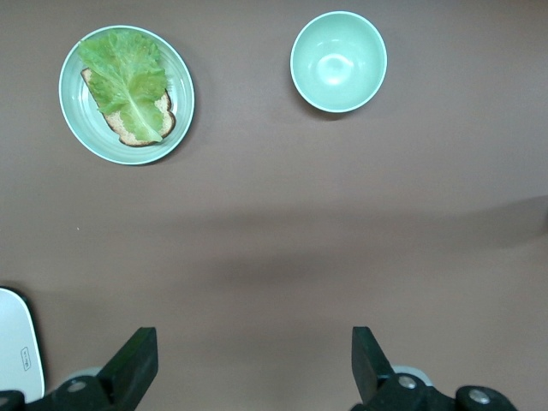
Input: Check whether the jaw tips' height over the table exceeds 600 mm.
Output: No
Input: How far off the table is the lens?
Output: 542 mm
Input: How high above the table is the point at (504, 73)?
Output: 0 mm
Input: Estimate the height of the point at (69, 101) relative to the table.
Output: 24 mm
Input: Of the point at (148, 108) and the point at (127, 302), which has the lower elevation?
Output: The point at (127, 302)
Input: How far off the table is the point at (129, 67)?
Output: 38 mm
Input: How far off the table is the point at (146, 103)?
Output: 31 mm
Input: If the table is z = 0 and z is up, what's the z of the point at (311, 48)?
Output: 23 mm
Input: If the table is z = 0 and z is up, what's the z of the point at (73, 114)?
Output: 23 mm
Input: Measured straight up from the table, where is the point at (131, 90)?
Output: 37 mm
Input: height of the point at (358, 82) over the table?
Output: 21 mm
